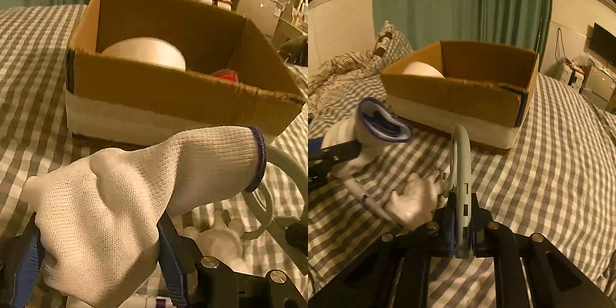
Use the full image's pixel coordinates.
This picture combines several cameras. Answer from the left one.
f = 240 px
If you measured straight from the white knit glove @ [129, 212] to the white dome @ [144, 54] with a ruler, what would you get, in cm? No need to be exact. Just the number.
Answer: 13
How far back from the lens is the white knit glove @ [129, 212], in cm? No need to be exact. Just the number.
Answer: 10
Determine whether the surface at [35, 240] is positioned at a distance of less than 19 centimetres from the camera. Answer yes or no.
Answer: yes
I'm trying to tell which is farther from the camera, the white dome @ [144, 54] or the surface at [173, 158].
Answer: white dome @ [144, 54]
